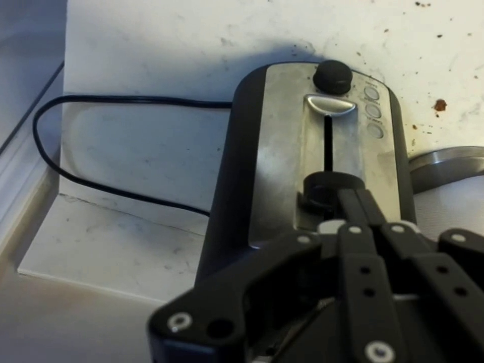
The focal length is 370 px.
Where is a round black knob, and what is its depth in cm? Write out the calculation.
Location: (334, 77)
Edges: (314, 73), (351, 82)
Size in pixels = sqrt((351 - 314)^2 + (82 - 73)^2) = 38 px
Physical size ≈ 2.6 cm
Depth = focal length * physical size / size in pixels = 370 * 2.6 / 38 = 25.3 cm
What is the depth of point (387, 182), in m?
0.226
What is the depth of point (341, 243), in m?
0.119
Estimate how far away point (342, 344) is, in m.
0.078
